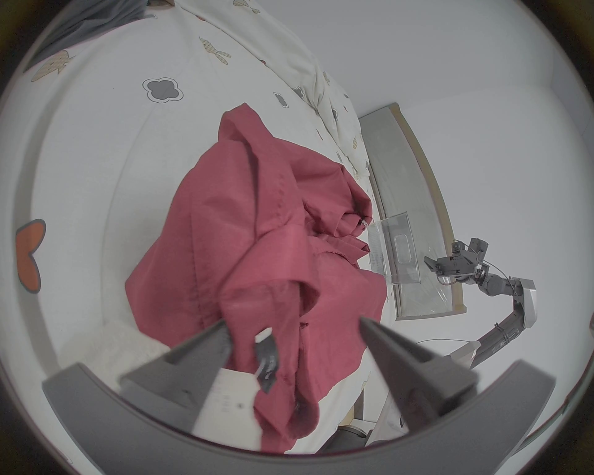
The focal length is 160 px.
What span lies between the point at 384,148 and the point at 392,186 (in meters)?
0.29

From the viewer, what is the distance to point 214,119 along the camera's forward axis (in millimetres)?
147

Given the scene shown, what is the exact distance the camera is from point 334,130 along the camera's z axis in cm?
47.4

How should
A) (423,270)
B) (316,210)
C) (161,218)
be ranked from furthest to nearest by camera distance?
(423,270)
(316,210)
(161,218)

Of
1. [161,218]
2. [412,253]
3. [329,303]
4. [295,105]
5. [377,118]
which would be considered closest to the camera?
[161,218]

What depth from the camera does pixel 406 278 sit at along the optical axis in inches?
16.66

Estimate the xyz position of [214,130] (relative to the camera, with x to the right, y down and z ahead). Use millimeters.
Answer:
(-91, -118, 145)

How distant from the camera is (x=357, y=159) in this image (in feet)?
1.91

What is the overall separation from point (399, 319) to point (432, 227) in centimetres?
57.6

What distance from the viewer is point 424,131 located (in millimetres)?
842

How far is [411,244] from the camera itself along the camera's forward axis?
42.0cm

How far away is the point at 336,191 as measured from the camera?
0.699 feet

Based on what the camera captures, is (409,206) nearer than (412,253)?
No

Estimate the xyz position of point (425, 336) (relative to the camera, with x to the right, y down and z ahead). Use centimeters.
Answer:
(77.2, 59.3, 69.7)

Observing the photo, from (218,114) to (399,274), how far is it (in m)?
0.57

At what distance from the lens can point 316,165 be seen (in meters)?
0.17

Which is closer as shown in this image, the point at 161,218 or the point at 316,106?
the point at 161,218

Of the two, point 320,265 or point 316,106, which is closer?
point 320,265

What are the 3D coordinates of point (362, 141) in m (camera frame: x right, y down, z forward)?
(0.317, -0.464, 0.671)

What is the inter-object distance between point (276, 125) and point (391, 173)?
0.97m

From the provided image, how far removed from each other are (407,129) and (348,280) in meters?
1.25

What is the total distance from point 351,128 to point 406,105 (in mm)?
1031

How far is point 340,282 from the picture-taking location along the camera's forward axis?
0.18 m
